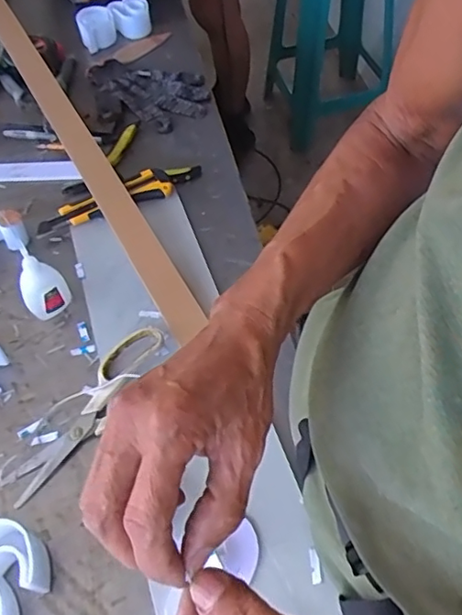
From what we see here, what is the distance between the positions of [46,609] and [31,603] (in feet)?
0.043

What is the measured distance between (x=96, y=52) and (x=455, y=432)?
0.861 m

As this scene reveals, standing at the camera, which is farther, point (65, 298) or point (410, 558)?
point (65, 298)

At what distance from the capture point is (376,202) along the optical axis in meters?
0.388

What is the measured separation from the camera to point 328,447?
0.346 metres

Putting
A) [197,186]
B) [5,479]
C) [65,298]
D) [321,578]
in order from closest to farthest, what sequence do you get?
1. [321,578]
2. [5,479]
3. [65,298]
4. [197,186]

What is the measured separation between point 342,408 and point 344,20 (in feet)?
6.191

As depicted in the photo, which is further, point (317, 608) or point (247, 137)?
point (247, 137)

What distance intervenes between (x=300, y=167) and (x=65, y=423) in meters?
1.360

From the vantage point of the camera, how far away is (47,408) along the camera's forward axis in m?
0.558

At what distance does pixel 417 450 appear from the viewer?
0.923ft

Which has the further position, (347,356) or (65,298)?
(65,298)

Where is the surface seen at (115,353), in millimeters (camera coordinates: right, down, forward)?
(-114, 42, 573)

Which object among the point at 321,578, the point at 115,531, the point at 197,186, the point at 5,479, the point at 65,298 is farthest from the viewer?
the point at 197,186

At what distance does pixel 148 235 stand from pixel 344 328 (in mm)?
359

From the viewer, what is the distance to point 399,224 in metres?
0.370

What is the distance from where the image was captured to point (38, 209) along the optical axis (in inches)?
27.41

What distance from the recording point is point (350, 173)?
0.383 m

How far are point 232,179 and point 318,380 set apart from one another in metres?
0.424

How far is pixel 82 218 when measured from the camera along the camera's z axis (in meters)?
0.671

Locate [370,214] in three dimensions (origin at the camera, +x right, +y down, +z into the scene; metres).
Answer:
(0.101, -0.068, 0.386)

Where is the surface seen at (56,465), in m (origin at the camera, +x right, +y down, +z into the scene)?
(-0.154, 0.137, 0.528)

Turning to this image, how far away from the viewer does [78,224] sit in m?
0.671
